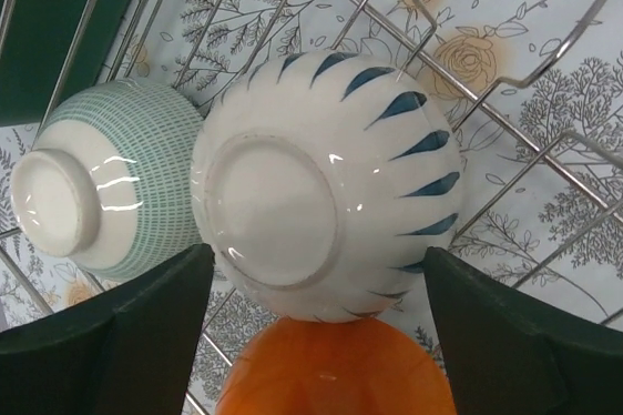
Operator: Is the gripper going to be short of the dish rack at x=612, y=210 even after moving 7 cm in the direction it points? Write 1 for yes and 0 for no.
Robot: 0
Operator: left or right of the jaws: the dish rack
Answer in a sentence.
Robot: To bring the tool in line with the dish rack, nudge it right.
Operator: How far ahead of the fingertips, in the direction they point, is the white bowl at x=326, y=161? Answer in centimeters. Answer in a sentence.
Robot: Projected onto the approach axis, the distance from the fingertips to the white bowl at x=326, y=161 comes to 1.5 cm.
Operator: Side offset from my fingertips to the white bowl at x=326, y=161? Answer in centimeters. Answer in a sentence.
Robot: Measured left/right from the fingertips, the white bowl at x=326, y=161 sits 0.3 cm to the right.
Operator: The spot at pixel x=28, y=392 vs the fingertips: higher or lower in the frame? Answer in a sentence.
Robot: In the frame, the spot at pixel x=28, y=392 appears lower than the fingertips.
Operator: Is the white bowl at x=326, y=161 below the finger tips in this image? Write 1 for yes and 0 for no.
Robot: 0.
